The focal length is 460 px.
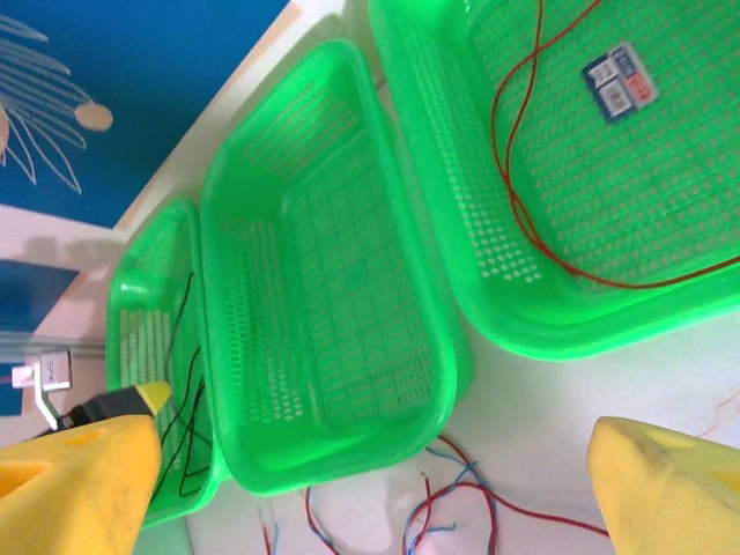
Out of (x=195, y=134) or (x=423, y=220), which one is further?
(x=195, y=134)

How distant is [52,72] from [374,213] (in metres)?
0.330

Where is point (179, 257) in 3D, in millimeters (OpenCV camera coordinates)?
(-277, -30, 668)

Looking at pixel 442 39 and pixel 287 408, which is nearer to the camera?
pixel 442 39

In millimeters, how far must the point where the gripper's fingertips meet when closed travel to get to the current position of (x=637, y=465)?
48

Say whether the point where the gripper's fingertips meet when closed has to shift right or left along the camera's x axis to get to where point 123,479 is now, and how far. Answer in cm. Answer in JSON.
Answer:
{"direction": "left", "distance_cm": 4.6}

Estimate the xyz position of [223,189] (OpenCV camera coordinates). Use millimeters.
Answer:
(-168, -103, 530)

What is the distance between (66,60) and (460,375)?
448 millimetres

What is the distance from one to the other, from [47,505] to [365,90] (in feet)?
1.165

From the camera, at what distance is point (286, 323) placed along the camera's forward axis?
51.1 cm

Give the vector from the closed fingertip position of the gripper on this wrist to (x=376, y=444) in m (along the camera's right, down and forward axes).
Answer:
(0.005, 0.081, 0.218)

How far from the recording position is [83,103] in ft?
1.495

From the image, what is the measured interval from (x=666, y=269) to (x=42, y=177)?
62.9 cm

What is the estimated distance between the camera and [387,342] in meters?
0.431

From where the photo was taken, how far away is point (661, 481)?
0.239ft

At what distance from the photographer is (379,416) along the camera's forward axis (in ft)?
1.388

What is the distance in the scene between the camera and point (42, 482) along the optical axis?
0.066 meters

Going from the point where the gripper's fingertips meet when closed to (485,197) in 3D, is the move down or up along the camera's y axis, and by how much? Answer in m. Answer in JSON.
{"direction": "up", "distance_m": 0.092}

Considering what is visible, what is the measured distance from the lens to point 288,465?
398 millimetres

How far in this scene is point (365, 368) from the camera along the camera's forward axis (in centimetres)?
44.5

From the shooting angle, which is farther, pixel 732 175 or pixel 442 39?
pixel 442 39

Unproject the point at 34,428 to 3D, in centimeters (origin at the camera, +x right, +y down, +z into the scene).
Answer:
(-59.8, 27.0, 80.6)

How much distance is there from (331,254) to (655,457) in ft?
1.449

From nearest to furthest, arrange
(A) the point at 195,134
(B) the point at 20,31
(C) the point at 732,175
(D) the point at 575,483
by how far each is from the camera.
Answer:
(C) the point at 732,175
(D) the point at 575,483
(B) the point at 20,31
(A) the point at 195,134

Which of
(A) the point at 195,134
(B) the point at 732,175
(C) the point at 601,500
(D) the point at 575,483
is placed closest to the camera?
(C) the point at 601,500

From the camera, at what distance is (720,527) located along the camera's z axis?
0.061m

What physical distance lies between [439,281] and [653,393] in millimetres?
151
